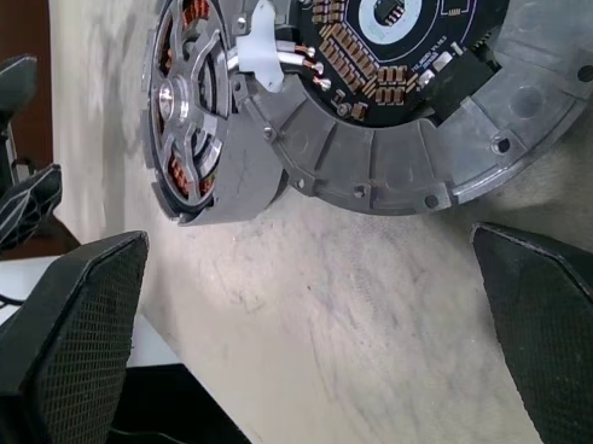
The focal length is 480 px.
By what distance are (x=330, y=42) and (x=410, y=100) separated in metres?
0.03

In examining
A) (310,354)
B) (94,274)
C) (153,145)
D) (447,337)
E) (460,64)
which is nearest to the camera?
(94,274)

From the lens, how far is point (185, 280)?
0.870ft

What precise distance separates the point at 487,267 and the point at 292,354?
0.10 m

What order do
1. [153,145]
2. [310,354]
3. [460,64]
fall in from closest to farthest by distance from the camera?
[460,64], [310,354], [153,145]

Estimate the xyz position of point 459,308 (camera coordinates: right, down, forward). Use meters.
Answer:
(0.038, 0.020, 0.115)

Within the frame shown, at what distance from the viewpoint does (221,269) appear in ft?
0.74

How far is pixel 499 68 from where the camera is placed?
0.290 ft

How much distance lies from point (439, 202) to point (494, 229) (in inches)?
0.46

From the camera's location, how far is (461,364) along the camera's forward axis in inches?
4.57

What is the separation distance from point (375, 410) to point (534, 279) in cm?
8.1

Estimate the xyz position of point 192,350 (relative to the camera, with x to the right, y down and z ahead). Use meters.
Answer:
(-0.058, 0.071, 0.265)

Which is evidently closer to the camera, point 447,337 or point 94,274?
point 94,274

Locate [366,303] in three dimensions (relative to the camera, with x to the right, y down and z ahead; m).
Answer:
(0.020, 0.024, 0.143)

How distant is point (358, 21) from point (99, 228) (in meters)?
0.42

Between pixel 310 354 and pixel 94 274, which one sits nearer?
pixel 94 274

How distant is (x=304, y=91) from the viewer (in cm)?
12.0

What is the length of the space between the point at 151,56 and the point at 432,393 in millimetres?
170

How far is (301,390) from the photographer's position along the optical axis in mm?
177

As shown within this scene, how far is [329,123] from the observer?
0.12 meters

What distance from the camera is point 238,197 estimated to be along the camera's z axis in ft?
0.53

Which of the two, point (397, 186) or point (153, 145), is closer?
point (397, 186)

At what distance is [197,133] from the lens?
168 millimetres
